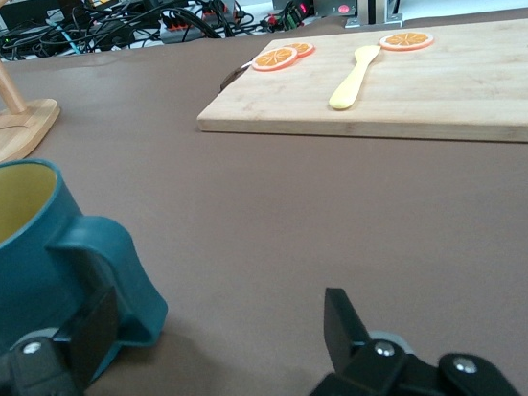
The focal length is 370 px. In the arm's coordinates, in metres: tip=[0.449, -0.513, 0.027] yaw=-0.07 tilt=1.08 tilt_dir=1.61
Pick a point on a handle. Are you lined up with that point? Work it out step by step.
Handle: pixel (97, 237)
Spot straight below the gripper: (237, 354)
Gap right in the image ≈ -0.041 m
Gap up in the image ≈ 0.007 m
Image right, in the arm's axes = (cos(yaw), sin(yaw)) = (cos(-0.07), sin(-0.07)) = (0.998, -0.070)
Image up, in the arm's axes = (-sin(yaw), cos(yaw)) = (0.070, 0.998)
Move = gap right × image right + gap up × image up = -0.041 × (0.998, -0.070) + 0.007 × (0.070, 0.998) = (-0.040, 0.010) m
Target = tip + move = (0.449, -0.513) + (-0.040, 0.010) = (0.409, -0.503) m
Distance to move = √((-0.040)² + 0.010²) = 0.041 m
Lined up (within 0.02 m)? 0.041 ≥ 0.02, so no
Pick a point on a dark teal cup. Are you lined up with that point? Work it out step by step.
Dark teal cup: pixel (22, 259)
Spot straight below the gripper: (237, 354)
Gap right in the image ≈ -0.065 m
Gap up in the image ≈ -0.005 m, after correcting for the viewing angle (in raw pixels, the point is above the landing spot)
Image right, in the arm's axes = (cos(yaw), sin(yaw)) = (cos(-0.07), sin(-0.07)) = (0.998, -0.070)
Image up, in the arm's axes = (-sin(yaw), cos(yaw)) = (0.070, 0.998)
Move = gap right × image right + gap up × image up = -0.065 × (0.998, -0.070) + (-0.005) × (0.070, 0.998) = (-0.065, 0.000) m
Target = tip + move = (0.449, -0.513) + (-0.065, 0.000) = (0.384, -0.513) m
Distance to move = √((-0.065)² + 0.000²) = 0.065 m
Lined up (within 0.02 m)? 0.065 ≥ 0.02, so no
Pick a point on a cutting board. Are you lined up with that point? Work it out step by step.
Cutting board: pixel (473, 86)
Spot straight below the gripper: (237, 354)
Gap right in the image ≈ 0.210 m
Gap up in the image ≈ 0.202 m
Image right, in the arm's axes = (cos(yaw), sin(yaw)) = (cos(-0.07), sin(-0.07)) = (0.998, -0.070)
Image up, in the arm's axes = (-sin(yaw), cos(yaw)) = (0.070, 0.998)
Move = gap right × image right + gap up × image up = 0.210 × (0.998, -0.070) + 0.202 × (0.070, 0.998) = (0.224, 0.187) m
Target = tip + move = (0.449, -0.513) + (0.224, 0.187) = (0.673, -0.326) m
Distance to move = √(0.224² + 0.187²) = 0.292 m
Lined up (within 0.02 m)? 0.292 ≥ 0.02, so no
